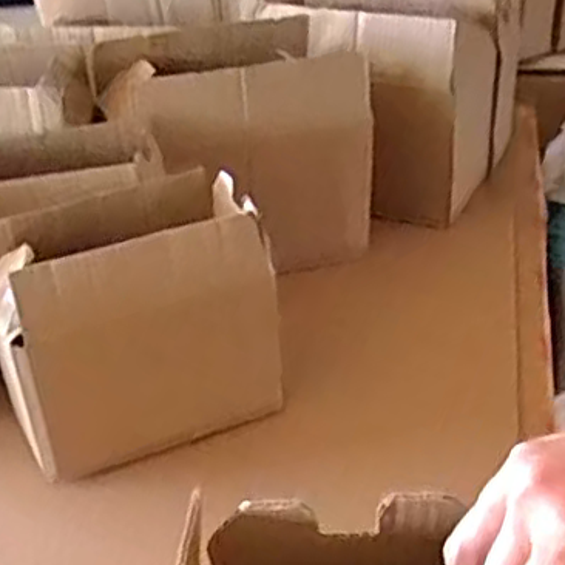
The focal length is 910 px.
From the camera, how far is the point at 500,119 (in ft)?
3.444

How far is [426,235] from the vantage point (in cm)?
101.4

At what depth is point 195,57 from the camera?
917 millimetres

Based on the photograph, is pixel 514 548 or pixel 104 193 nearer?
pixel 514 548

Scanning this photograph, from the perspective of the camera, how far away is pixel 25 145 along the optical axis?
78.3cm

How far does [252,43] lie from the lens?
36.01 inches

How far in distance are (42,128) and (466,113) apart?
0.472 metres

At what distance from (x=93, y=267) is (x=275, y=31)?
0.411m

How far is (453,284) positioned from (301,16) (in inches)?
12.85

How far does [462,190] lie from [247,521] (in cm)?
75.9

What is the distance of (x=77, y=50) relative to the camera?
0.889m

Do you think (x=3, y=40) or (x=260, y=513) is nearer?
(x=260, y=513)

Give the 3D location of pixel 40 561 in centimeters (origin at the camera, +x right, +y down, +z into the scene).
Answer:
(-16.9, 19.5, 62.1)

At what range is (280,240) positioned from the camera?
93.7cm

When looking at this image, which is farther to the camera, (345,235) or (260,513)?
(345,235)

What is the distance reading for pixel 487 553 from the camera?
13.41 inches

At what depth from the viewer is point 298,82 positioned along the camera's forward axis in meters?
0.827

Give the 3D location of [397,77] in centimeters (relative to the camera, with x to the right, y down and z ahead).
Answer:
(12.1, -21.5, 97.0)

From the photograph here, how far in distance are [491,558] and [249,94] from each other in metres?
0.571

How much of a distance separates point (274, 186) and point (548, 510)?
0.623 m

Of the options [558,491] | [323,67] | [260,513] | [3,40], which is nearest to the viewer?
[558,491]

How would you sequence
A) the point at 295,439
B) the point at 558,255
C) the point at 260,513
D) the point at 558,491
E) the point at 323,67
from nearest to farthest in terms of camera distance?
1. the point at 558,491
2. the point at 260,513
3. the point at 295,439
4. the point at 323,67
5. the point at 558,255

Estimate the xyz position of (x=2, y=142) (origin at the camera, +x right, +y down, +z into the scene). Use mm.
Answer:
(-245, -122, 784)
